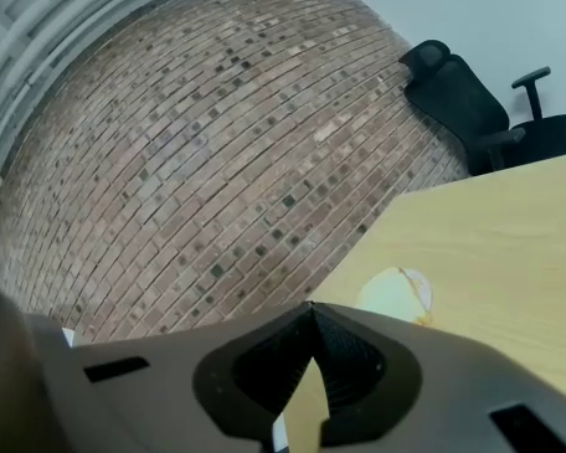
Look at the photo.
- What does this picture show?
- It shows a tilted view from a gripper over a pale yellow table, with a brick wall and a black office chair in the background.
- Say whether the point at (x=387, y=296) is located less than 0.2 meters from the camera that shot this. True or false?
- false
- Point (x=375, y=278) closer than 0.45 meters to the lens? True or false?
- true
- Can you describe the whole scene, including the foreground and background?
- A grey gripper with black fingers fills the bottom of the view, over a pale yellow tabletop with a whitish rounded item on it. Behind the table are a brick wall, a plain pale wall and a black office chair. The whole view is tilted and looks curved by the lens.
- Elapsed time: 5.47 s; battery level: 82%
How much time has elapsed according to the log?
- 5.47 s
- Point (x=230, y=51) is how far from the point at (x=387, y=296) in meters?
- 1.125 meters
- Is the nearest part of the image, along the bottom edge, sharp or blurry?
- Somewhat blurry
